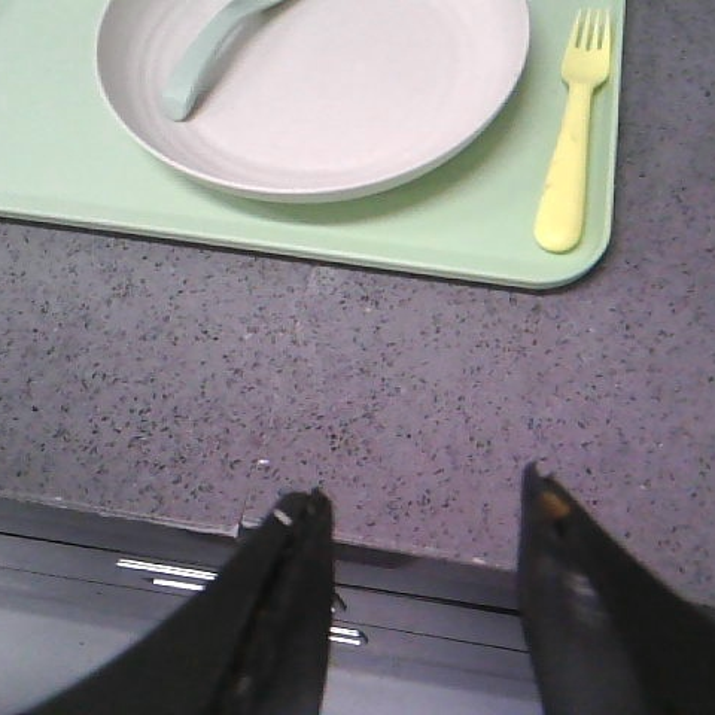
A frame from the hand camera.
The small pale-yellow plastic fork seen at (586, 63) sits 35.0 cm from the gripper's fingertips.
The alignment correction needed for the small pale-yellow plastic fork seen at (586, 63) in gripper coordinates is 9.1 cm to the right and 7.1 cm up.
